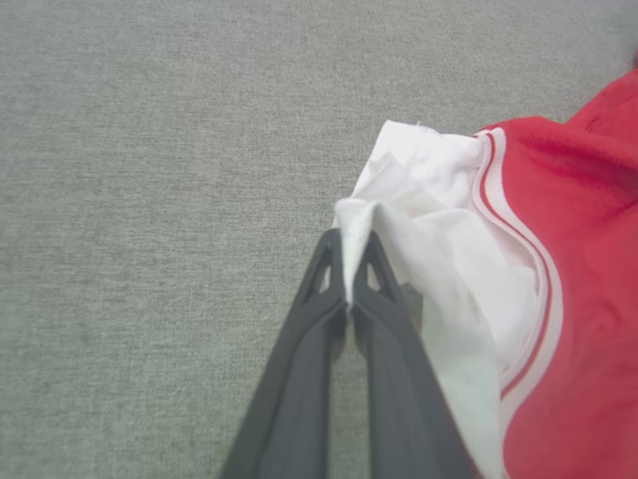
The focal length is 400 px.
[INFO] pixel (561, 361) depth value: 147mm
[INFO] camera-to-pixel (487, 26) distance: 270mm
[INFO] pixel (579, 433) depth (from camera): 136mm
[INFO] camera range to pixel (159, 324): 155mm
